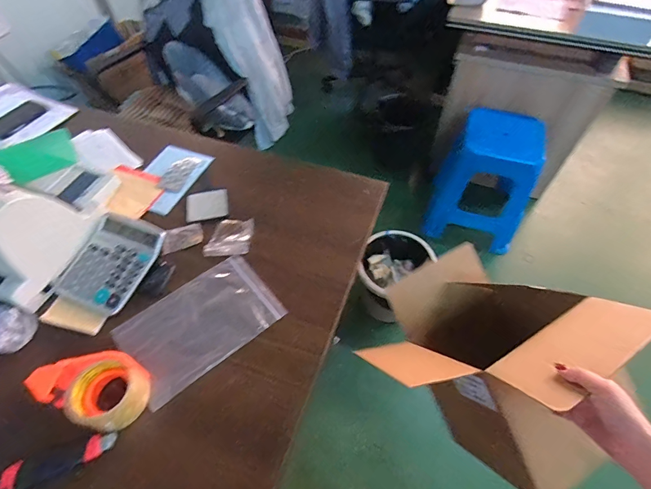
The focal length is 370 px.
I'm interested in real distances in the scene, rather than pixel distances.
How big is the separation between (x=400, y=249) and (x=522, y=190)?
58.5cm

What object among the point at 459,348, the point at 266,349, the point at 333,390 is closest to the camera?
the point at 459,348

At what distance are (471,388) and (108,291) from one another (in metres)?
0.633

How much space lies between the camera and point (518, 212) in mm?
1592

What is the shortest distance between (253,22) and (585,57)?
121.8cm

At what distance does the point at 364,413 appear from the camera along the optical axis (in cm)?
122.4

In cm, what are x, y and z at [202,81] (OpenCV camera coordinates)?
(-46.8, -61.8, 139.4)

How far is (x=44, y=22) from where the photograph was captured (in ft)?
5.484

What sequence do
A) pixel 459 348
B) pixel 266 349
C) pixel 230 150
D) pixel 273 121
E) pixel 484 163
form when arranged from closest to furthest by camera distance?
pixel 459 348, pixel 266 349, pixel 230 150, pixel 484 163, pixel 273 121

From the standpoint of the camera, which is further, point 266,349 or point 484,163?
point 484,163

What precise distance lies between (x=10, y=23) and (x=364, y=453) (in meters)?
2.254

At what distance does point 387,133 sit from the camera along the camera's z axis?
6.192 feet

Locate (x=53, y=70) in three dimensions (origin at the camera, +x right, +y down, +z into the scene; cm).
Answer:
(-129.5, -82.8, 174.8)

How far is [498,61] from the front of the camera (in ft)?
5.189

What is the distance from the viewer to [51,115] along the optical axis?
1.018m

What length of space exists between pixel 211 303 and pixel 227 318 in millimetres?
44

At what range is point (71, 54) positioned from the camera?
65.78 inches

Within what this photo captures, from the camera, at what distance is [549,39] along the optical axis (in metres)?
1.320

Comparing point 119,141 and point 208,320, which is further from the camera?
point 119,141

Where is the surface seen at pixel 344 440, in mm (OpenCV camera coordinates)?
(62, 642, 1203)

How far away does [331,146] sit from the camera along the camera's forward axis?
2.036 metres

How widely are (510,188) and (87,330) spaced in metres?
1.510
